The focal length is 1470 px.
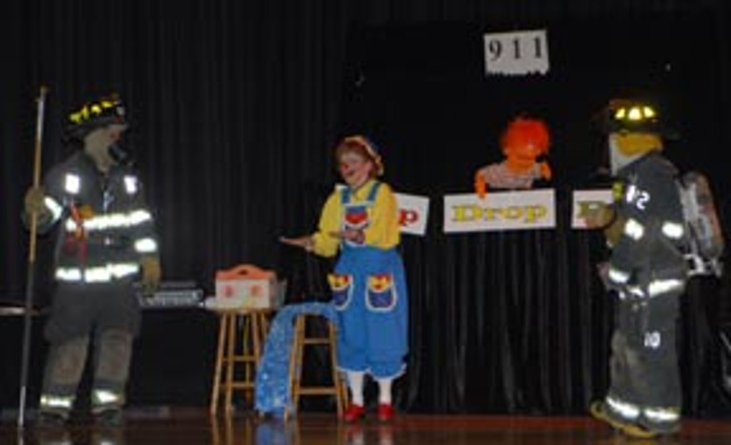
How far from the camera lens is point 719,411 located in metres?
7.19

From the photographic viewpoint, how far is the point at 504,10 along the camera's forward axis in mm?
8531

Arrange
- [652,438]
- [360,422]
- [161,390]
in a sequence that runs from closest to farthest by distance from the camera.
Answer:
1. [652,438]
2. [360,422]
3. [161,390]

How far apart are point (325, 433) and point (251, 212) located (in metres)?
2.99

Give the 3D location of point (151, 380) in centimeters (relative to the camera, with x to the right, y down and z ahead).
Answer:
(-121, 90, 834)

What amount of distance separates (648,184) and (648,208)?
0.32 ft

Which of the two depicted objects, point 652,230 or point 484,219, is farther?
point 484,219

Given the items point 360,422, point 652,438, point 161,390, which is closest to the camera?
point 652,438

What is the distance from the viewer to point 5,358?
26.7ft

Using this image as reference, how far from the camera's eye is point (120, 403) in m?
6.73

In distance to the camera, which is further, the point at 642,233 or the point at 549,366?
the point at 549,366

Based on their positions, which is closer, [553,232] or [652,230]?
[652,230]

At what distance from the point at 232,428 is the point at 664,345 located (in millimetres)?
1954

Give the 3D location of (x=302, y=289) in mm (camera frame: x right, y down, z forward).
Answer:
(-335, 352, 7754)

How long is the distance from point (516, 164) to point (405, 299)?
0.98m

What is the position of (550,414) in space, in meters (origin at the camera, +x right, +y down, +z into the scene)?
(0.93, 0.96, 7.35)

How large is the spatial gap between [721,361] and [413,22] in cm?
272

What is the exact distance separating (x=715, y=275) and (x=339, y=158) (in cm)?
187

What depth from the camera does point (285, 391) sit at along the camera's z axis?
7.20 metres

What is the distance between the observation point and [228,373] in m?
7.92

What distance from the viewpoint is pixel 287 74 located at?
348 inches

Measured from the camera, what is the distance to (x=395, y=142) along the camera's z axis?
309 inches

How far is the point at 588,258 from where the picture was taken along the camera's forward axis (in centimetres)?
733
